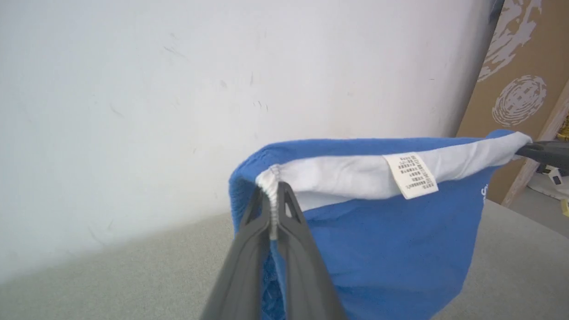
The point at (444, 153) and the point at (307, 87): which is further from the camera? the point at (307, 87)
Along the viewing direction, how far away is the point at (148, 137) in m? 0.447 meters
What's the 3D distance the point at (305, 9) to the point at (364, 36) in m? 0.189 meters
